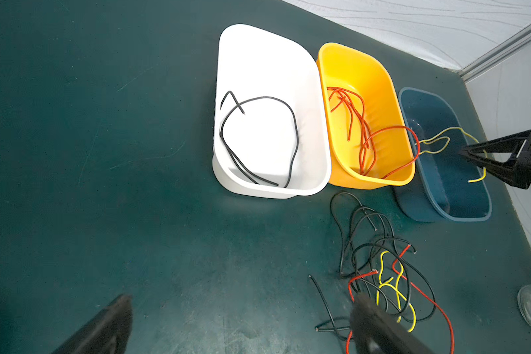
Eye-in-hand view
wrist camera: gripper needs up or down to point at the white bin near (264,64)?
The gripper should go up.
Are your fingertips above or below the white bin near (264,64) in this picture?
In the picture, the fingertips are below the white bin near (264,64).
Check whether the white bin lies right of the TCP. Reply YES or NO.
YES
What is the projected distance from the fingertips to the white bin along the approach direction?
About 14.4 inches, forward only.
